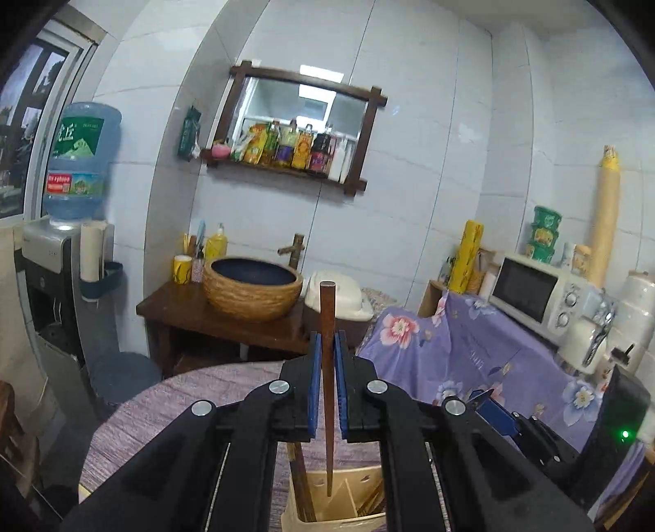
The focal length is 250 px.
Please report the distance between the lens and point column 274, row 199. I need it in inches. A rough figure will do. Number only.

44

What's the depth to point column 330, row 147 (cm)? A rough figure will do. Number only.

98

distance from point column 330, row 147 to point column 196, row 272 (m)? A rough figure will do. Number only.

0.80

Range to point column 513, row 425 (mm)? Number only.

131

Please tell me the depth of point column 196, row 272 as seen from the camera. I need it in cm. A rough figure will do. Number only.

100

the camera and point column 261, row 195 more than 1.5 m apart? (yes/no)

no

